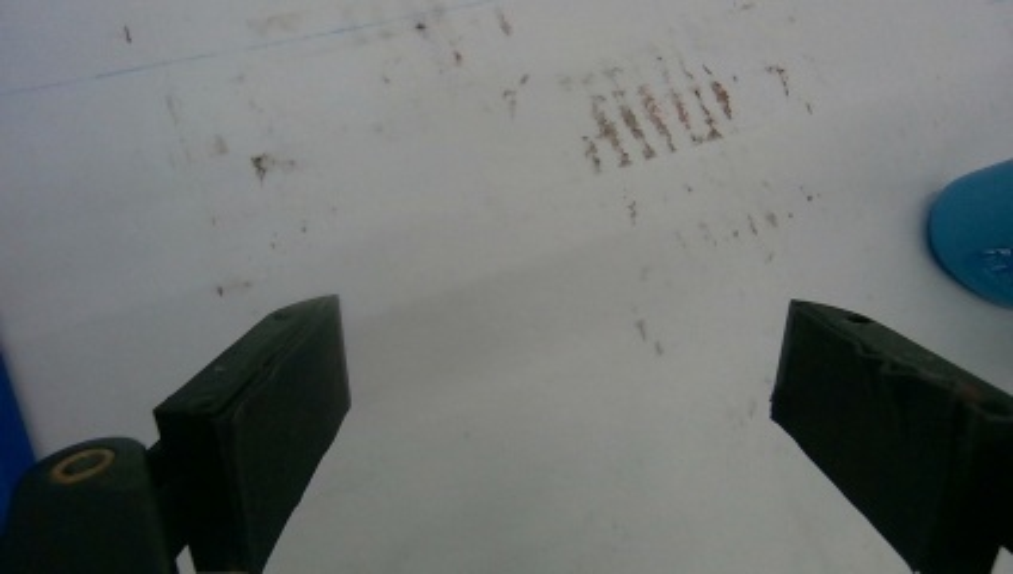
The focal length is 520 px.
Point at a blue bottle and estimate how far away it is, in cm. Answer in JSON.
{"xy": [973, 209], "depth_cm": 21.2}
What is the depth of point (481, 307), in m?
0.180
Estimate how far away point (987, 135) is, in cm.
25.1
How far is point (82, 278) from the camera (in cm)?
15.3
